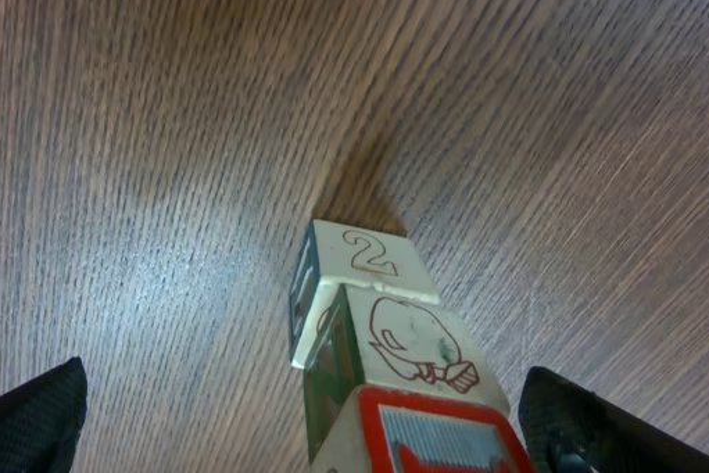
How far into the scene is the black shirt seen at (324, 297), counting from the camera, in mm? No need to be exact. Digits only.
not found
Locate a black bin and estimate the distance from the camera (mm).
not in frame
Left/right offset of the red-framed cube seen at (441, 439) with respect to the end effector, in mm? No need to be exact.
right 22
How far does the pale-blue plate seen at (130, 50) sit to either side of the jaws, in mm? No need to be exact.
can't see any pale-blue plate
